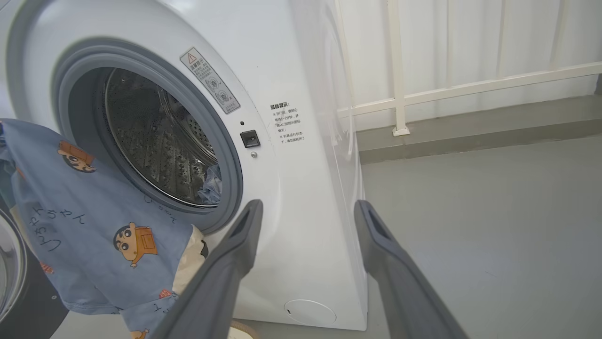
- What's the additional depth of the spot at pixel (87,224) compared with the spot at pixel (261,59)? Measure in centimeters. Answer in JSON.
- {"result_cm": 4.1}
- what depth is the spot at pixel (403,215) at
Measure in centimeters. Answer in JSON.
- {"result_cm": 69.5}
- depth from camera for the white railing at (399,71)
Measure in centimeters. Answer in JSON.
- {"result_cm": 83.8}
